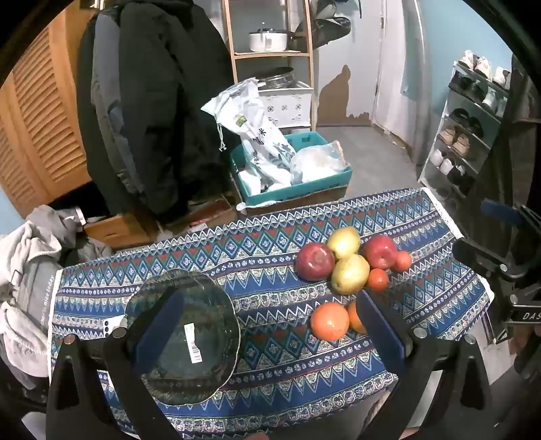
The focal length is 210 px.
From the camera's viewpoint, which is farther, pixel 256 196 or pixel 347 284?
pixel 256 196

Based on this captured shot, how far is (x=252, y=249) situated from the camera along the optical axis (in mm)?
404

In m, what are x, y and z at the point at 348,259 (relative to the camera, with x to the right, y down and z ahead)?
(0.136, 0.054, 0.337)

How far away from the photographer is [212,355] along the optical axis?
290 mm

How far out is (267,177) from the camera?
611 millimetres

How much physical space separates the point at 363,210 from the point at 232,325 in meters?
0.385

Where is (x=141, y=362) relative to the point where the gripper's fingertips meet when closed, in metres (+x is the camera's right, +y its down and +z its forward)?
(-0.050, 0.018, -0.073)

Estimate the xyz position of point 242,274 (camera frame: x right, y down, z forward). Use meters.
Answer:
(-0.049, 0.084, 0.370)

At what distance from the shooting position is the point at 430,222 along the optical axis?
435 mm

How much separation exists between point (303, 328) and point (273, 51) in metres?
0.825

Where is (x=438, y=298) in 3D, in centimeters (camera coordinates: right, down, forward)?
(36.2, 15.1, 31.5)

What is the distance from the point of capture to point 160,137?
44.6 cm

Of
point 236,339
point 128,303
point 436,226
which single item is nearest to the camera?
point 236,339

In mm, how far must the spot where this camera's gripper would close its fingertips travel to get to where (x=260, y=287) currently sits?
235

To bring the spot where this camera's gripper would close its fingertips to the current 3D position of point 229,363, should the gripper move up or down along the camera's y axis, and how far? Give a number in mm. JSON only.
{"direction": "down", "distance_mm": 159}

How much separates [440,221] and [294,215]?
0.415 meters

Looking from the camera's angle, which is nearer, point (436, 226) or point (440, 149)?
point (436, 226)

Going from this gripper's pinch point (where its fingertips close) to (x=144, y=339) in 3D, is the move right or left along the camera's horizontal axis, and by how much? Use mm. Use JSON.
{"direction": "left", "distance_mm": 51}

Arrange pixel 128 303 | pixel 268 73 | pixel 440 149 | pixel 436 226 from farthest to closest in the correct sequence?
1. pixel 440 149
2. pixel 268 73
3. pixel 436 226
4. pixel 128 303

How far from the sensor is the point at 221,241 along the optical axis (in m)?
0.419

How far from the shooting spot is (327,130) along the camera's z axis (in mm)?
1556

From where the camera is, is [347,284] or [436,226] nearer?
[347,284]

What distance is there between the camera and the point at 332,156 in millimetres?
583

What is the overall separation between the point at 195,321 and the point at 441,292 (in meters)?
0.511

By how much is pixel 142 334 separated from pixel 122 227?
2.964 feet

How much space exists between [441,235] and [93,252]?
1278 mm

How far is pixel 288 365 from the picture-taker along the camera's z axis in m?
0.265
